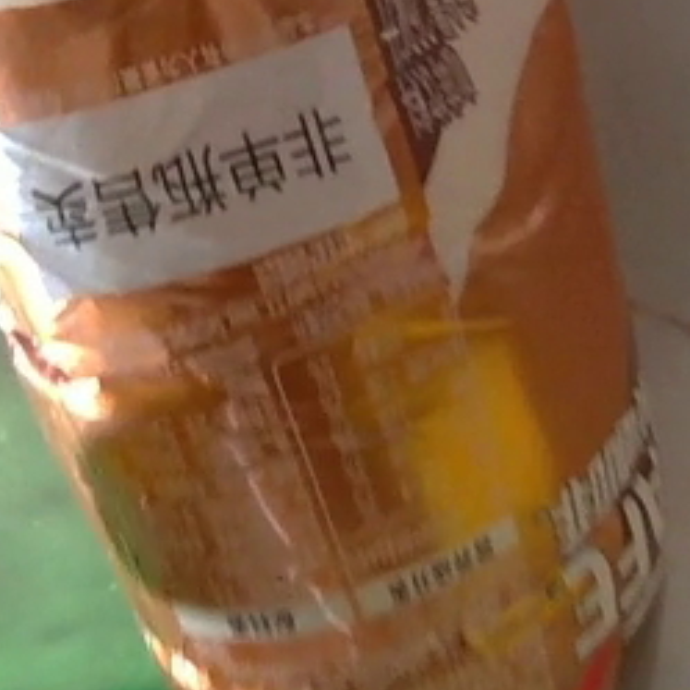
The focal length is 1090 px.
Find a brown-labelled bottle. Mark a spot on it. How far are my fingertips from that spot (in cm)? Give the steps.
Where the fingertips would meet: pixel (446, 603), depth ≈ 9.4 cm
Brown-labelled bottle: pixel (345, 447), depth ≈ 8.5 cm
Forward = object depth - fingertip depth = 8.5 - 9.4 = -0.9 cm
Right of the fingertips ≈ -0.8 cm
Down from the fingertips ≈ -1.5 cm
Total distance = sqrt(forward^2 + right^2 + down^2) = sqrt((-0.9)^2 + (-0.8)^2 + (-1.5)^2) = 1.9 cm
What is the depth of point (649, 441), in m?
0.110
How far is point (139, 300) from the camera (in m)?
0.082
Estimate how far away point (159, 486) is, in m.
0.087
